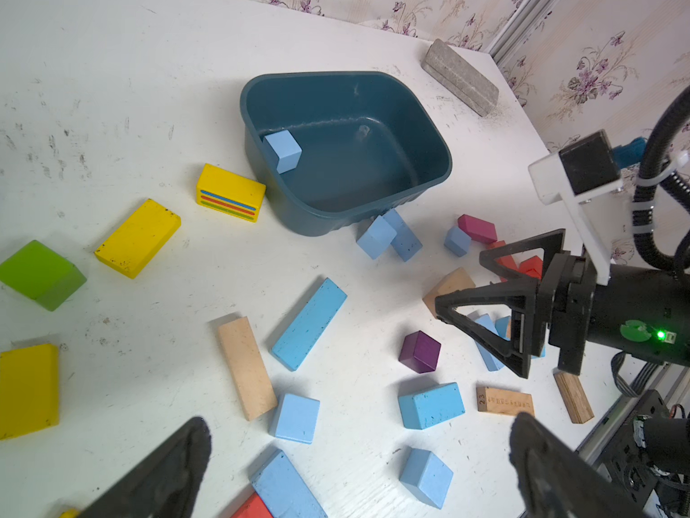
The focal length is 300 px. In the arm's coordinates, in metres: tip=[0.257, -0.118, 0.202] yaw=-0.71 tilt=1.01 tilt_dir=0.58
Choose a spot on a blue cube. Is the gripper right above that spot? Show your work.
Blue cube: at (293, 424)
Going straight down, the gripper lands at: (273, 429)
Offset right in the picture: about 0.014 m
Offset up in the picture: about 0.003 m
Picture right, in the arm's axes = (cos(yaw), sin(yaw)) = (cos(-0.71), sin(-0.71)) = (0.758, -0.652)
Picture up, in the arm's axes = (-sin(yaw), cos(yaw)) = (0.652, 0.758)
Move = offset right * picture right + offset up * picture up = 0.014 * (0.758, -0.652) + 0.003 * (0.652, 0.758) = (0.013, -0.007) m
Goal = tip + move = (0.257, -0.118) + (0.013, -0.007) = (0.270, -0.125) m
Length of the move = sqrt(0.013^2 + (-0.007)^2) = 0.015 m
Lined up (within 0.02 m)? 0.015 < 0.02, so yes
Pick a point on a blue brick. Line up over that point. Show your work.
Blue brick: at (290, 501)
Going straight down, the gripper lands at: (273, 429)
Offset right in the picture: about 0.020 m
Offset up in the picture: about -0.045 m
Picture right, in the arm's axes = (cos(yaw), sin(yaw)) = (cos(-0.71), sin(-0.71)) = (0.758, -0.652)
Picture up, in the arm's axes = (-sin(yaw), cos(yaw)) = (0.652, 0.758)
Move = offset right * picture right + offset up * picture up = 0.020 * (0.758, -0.652) + (-0.045) * (0.652, 0.758) = (-0.014, -0.047) m
Goal = tip + move = (0.257, -0.118) + (-0.014, -0.047) = (0.243, -0.165) m
Length of the move = sqrt((-0.014)^2 + (-0.047)^2) = 0.049 m
Lined up before the move (within 0.02 m)? 0.049 >= 0.02, so no
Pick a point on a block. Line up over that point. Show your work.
Block: at (34, 271)
Going straight down, the gripper lands at: (273, 429)
Offset right in the picture: about -0.170 m
Offset up in the picture: about 0.087 m
Picture right, in the arm's axes = (cos(yaw), sin(yaw)) = (cos(-0.71), sin(-0.71)) = (0.758, -0.652)
Picture up, in the arm's axes = (-sin(yaw), cos(yaw)) = (0.652, 0.758)
Move = offset right * picture right + offset up * picture up = -0.170 * (0.758, -0.652) + 0.087 * (0.652, 0.758) = (-0.072, 0.177) m
Goal = tip + move = (0.257, -0.118) + (-0.072, 0.177) = (0.185, 0.059) m
Length of the move = sqrt((-0.072)^2 + 0.177^2) = 0.191 m
Lined up before the move (within 0.02 m)? 0.191 >= 0.02, so no
